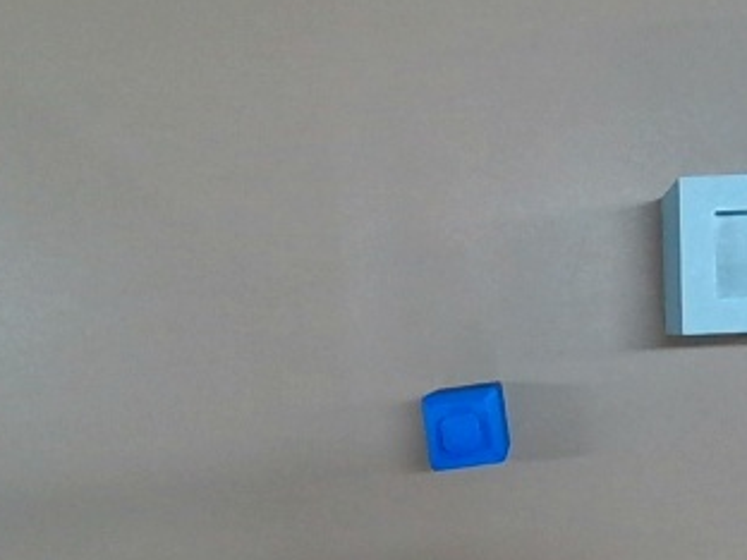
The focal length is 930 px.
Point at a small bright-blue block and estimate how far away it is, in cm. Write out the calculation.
Position in the image: (463, 417)
Opposite edges: (427, 432), (506, 421)
Apparent size = sqrt((506 - 427)^2 + (432 - 421)^2) = 80 px
Actual size: about 4.7 cm
Distance = focal length * actual size / apparent size = 930 * 4.7 / 80 = 54.6 cm
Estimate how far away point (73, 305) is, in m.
0.625
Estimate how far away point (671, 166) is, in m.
0.603
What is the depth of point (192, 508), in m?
0.634
